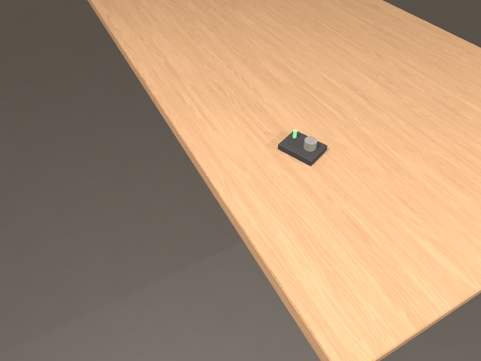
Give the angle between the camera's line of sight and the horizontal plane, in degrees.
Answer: 47°.
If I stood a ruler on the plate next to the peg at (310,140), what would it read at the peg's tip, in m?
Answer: 0.016m.
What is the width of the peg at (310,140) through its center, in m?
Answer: 0.021m.
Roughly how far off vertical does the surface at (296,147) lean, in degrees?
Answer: 89°.
